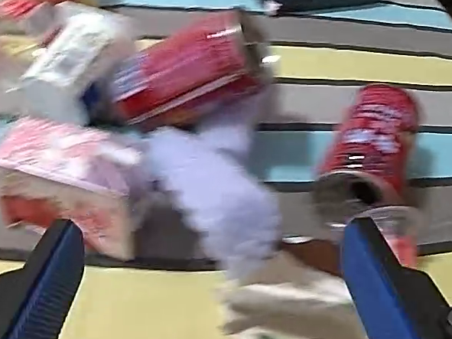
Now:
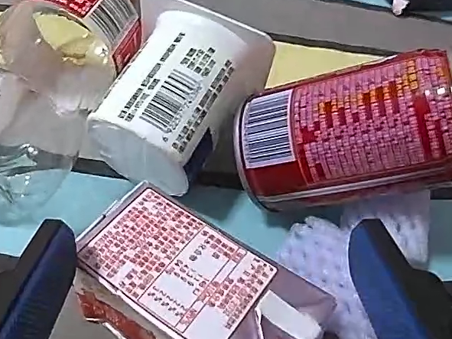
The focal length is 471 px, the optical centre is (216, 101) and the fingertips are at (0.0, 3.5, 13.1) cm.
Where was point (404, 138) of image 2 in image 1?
[204, 61]
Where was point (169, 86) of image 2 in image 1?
[70, 54]
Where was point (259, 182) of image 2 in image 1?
[126, 109]
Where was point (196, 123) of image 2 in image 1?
[86, 74]
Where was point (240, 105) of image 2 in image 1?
[117, 66]
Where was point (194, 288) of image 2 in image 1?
[62, 152]
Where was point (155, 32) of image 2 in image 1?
[66, 28]
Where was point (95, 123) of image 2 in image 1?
[25, 80]
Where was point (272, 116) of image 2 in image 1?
[131, 66]
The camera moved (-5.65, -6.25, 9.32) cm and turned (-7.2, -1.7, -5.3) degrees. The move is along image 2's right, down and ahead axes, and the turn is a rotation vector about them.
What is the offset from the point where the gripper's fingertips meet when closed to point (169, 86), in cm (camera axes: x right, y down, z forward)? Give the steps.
Same point in image 1: (70, 54)
Lens distortion: small
Without the rotation = (70, 54) rotated by (7.2, 1.7, 5.3) degrees = (90, -19)
Disparity in y = -19 − 86 = -105 px
Pixels from centre = -19 − 101 = -120 px
Depth = (focal length × move down − pixels from centre × move ahead) / disparity = (471 × (-6.25) − (-120) × 9.32) / (-105) = (-2943.75 − (-1118.4)) / (-105) = -1825.35 / (-105) = 17.4 cm
Right of the camera = (x − centre x) × depth / focal length = (169 − 216) × 17.4 / 471 = -1.7 cm
Down from the camera = (y − centre y) × depth / focal length = (86 − 101) × 17.4 / 471 = -0.6 cm
From the fingertips = (right, down, depth) − fingertips = (-1.7, -0.6, 17.4) − (0.0, 3.5, 13.1) = (-1.7, -4.1, 4.3) cm
If I closed now, would that point be between the fingertips? no
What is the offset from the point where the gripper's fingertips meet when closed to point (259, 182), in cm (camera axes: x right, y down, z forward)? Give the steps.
Same point in image 1: (126, 109)
Lens distortion: small
Without the rotation = (126, 109) rotated by (7.2, 1.7, 5.3) degrees = (142, 42)
Disparity in y = 42 − 182 = -140 px
Pixels from centre = 42 − 101 = -59 px
Depth = (focal length × move down − pixels from centre × move ahead) / disparity = (471 × (-6.25) − (-59) × 9.32) / (-140) = (-2943.75 − (-549.88)) / (-140) = -2393.87 / (-140) = 17.1 cm
Right of the camera = (x − centre x) × depth / focal length = (259 − 216) × 17.1 / 471 = 1.6 cm
Down from the camera = (y − centre y) × depth / focal length = (182 − 101) × 17.1 / 471 = 2.9 cm
From the fingertips = (right, down, depth) − fingertips = (1.6, 2.9, 17.1) − (0.0, 3.5, 13.1) = (1.6, -0.6, 4.0) cm
If I closed now, would that point be between the fingertips? no
